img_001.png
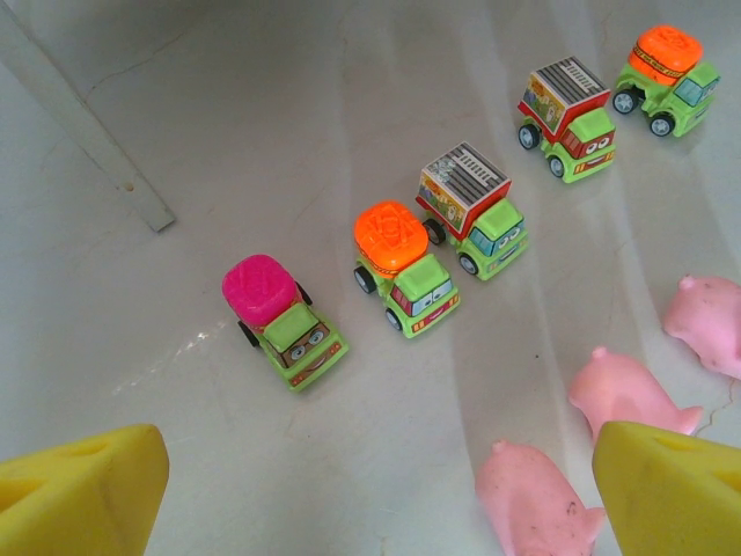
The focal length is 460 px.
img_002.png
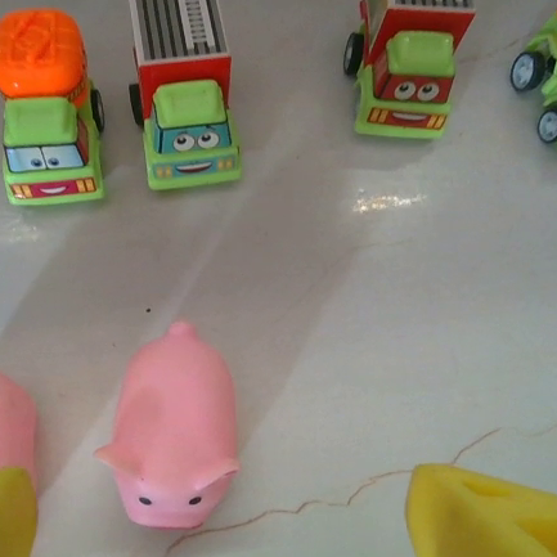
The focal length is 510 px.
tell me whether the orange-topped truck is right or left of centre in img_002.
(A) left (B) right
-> A
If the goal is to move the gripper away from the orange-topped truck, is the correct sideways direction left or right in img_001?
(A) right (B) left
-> B
